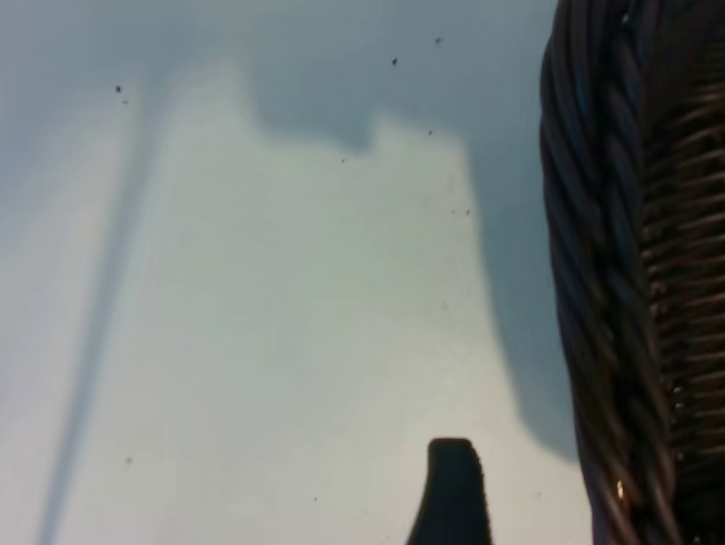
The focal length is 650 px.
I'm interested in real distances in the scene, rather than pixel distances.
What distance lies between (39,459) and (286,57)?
0.16m

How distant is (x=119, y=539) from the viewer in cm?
23.8

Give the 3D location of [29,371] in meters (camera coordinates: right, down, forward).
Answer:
(-0.113, 0.034, 0.225)

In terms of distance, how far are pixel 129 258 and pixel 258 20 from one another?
0.09m

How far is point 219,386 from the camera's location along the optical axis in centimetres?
22.2

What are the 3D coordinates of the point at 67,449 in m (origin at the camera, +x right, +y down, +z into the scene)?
(-0.103, 0.062, 0.231)

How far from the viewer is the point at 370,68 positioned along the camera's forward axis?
0.645 feet

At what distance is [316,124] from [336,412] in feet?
0.31

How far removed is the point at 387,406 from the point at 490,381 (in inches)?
1.40

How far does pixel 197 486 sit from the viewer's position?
0.23 m

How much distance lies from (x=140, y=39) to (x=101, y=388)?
11.5 cm

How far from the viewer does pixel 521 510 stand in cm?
22.6

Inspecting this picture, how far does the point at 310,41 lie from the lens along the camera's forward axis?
19.6 centimetres

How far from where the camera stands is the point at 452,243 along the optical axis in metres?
0.21

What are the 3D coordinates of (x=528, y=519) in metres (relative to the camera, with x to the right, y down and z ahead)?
(0.057, 0.085, 0.227)

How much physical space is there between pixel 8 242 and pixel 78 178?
33 millimetres

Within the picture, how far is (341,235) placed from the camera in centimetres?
20.9

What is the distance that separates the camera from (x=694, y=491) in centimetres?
19.8
